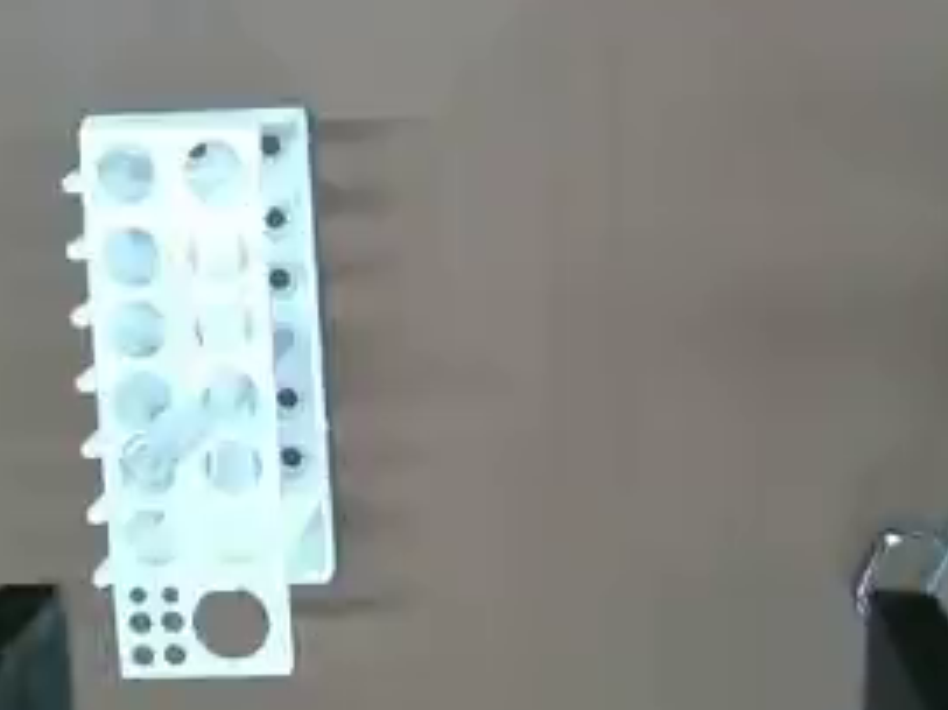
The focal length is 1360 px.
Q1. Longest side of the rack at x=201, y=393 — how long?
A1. Best guess, 22.7 centimeters.

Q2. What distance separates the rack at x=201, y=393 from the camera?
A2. Estimated at 53.0 centimeters.

